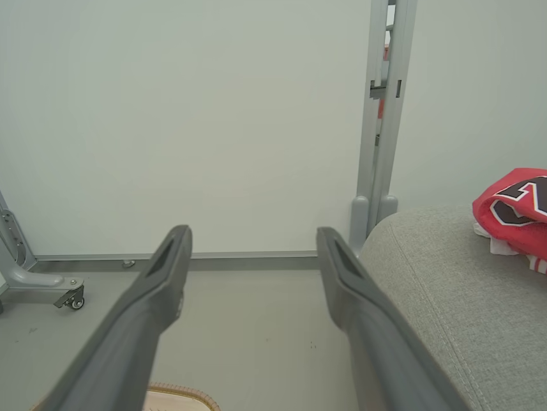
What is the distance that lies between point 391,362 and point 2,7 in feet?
2.847

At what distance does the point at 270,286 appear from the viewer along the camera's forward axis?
32.04 inches

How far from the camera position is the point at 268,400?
549 millimetres

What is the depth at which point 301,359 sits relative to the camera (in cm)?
62.1

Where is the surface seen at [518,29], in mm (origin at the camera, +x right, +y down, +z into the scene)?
(454, -327, 600)

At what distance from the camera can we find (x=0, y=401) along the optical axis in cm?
53.6

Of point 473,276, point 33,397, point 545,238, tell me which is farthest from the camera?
point 33,397

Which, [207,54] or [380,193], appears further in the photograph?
[380,193]

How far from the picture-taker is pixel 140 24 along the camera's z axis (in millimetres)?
588

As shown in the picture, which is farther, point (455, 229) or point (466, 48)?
point (466, 48)

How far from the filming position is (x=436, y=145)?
70.2cm

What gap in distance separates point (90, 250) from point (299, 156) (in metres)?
0.628

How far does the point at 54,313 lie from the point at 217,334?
0.443m

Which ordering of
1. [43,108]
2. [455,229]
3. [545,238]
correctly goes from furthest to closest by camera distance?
1. [43,108]
2. [455,229]
3. [545,238]

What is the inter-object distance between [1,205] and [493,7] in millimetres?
1186

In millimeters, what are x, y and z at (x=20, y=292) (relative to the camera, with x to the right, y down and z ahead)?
(-703, 243, 791)

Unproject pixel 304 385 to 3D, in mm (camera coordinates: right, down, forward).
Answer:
(58, 329, 572)

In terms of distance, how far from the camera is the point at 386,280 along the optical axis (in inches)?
16.00

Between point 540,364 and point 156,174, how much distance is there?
0.713 meters

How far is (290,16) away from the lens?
59.3 cm

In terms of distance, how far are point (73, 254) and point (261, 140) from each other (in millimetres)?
631

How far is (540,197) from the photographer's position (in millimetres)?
288
